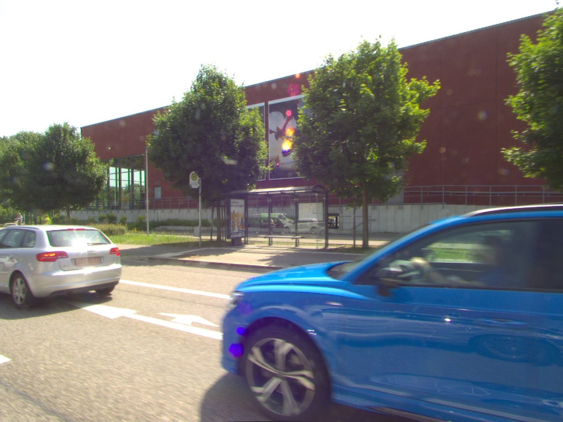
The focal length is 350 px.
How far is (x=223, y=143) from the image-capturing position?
618 inches

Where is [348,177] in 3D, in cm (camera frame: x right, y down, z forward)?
(247, -120, 1315)

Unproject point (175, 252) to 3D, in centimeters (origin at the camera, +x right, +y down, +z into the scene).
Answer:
(-430, 163, 1374)

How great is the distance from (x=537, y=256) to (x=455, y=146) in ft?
75.7

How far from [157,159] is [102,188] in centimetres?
1246

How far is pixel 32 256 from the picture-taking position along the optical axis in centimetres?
563

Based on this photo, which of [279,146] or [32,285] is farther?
[279,146]

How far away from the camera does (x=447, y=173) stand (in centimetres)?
2283

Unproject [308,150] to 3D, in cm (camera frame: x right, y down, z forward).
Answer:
(100, -222, 1337)

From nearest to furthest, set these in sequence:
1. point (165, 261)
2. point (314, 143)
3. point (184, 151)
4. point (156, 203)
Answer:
point (165, 261), point (314, 143), point (184, 151), point (156, 203)

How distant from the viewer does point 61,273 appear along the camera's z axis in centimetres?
560

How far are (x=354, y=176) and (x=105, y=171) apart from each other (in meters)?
22.9

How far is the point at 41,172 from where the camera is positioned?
968 inches

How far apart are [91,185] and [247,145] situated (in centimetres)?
1559

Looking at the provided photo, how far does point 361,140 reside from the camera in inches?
504

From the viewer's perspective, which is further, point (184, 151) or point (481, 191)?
point (481, 191)

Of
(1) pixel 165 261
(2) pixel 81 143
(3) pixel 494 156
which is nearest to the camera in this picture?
(1) pixel 165 261

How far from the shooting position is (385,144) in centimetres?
1293

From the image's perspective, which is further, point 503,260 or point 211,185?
point 211,185

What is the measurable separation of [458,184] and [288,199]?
12.2m

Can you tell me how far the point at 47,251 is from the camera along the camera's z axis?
18.5 feet

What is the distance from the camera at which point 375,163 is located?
13.9 metres

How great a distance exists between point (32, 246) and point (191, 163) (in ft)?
33.2
